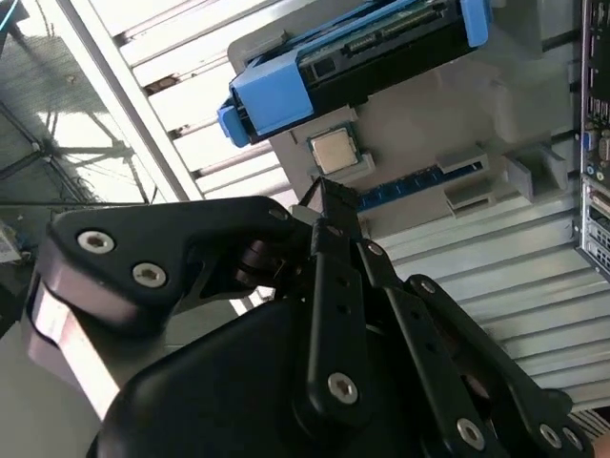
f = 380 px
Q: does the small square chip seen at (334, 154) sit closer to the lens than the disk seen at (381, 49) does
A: nope
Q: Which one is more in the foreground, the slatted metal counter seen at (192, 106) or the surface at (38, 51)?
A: the slatted metal counter seen at (192, 106)
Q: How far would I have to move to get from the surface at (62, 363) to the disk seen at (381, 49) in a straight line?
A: around 0.144 m
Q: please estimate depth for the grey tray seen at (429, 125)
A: around 0.307 m
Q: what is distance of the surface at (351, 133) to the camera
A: around 0.304 m
